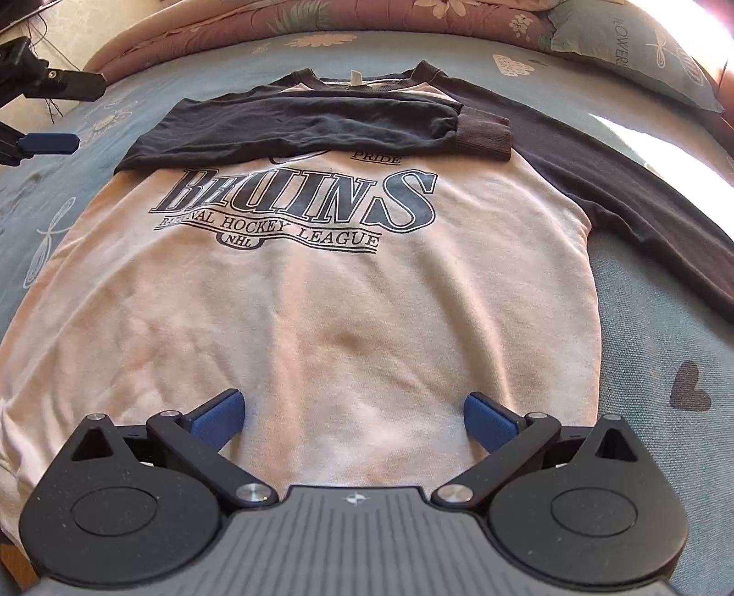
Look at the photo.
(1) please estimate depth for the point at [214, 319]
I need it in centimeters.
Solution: 17.6 centimeters
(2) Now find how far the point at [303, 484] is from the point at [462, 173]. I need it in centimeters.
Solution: 21.8 centimeters
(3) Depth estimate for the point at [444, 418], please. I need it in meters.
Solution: 0.138 meters
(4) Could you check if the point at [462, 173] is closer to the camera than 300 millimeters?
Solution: yep
